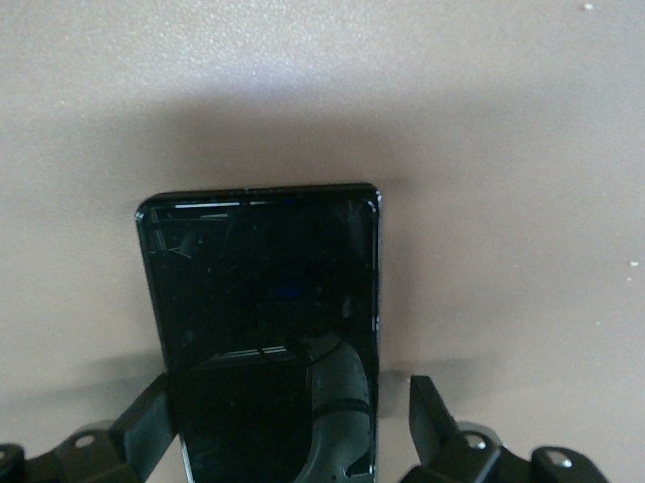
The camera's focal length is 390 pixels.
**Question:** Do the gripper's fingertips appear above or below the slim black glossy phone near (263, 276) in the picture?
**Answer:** In the picture, the gripper's fingertips are below the slim black glossy phone near (263, 276).

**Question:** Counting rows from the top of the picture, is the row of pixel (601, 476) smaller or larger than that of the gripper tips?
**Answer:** The row number is larger for pixel (601, 476).

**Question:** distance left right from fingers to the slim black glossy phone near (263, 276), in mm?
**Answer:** 8 millimetres left, roughly.

